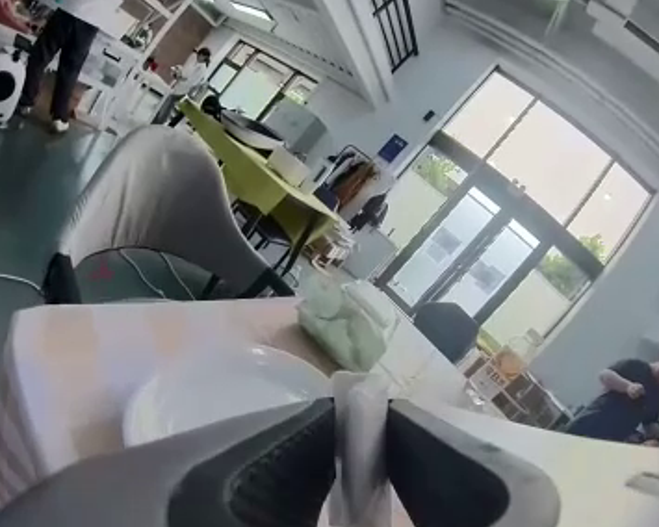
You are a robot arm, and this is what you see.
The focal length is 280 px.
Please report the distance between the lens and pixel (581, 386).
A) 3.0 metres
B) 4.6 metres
A
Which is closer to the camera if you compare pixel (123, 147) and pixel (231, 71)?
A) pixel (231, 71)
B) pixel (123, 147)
B
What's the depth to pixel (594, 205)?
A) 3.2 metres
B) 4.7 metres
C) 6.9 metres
A
